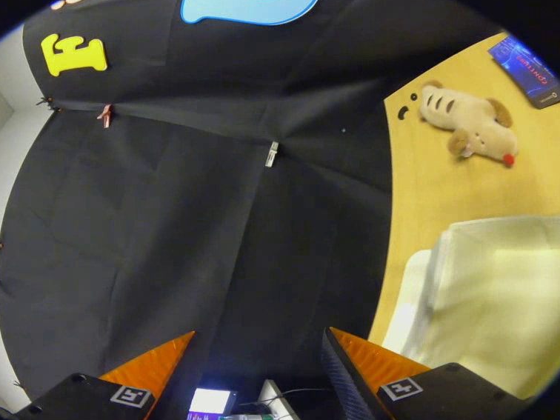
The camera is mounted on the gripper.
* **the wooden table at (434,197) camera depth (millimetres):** 425
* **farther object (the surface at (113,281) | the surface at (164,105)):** surface at (164,105)
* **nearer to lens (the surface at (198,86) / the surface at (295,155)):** surface at (198,86)
